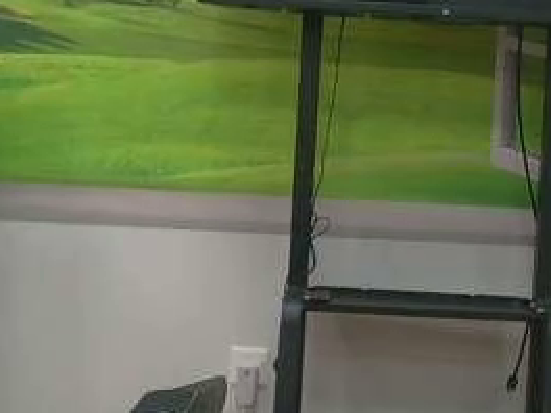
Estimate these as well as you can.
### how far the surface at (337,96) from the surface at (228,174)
about 30 cm

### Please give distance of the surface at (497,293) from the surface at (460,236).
about 16 cm

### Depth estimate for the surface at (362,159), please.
about 183 cm

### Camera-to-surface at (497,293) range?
about 182 cm

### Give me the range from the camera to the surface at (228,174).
about 186 cm

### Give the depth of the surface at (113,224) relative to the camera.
about 188 cm

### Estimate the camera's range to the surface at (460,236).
about 182 cm

